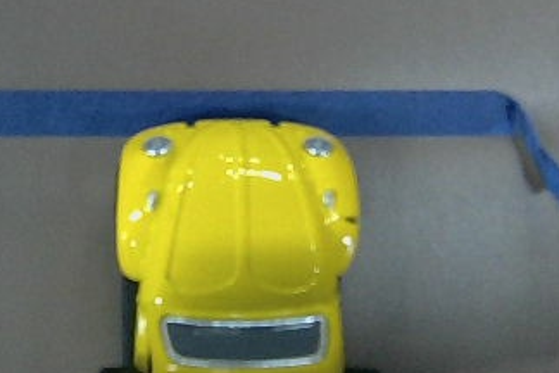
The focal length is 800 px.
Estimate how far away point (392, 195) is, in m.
0.179
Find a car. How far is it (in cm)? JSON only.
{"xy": [233, 277], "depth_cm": 14.1}
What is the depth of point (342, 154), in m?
0.153
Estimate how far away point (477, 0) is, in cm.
17.7
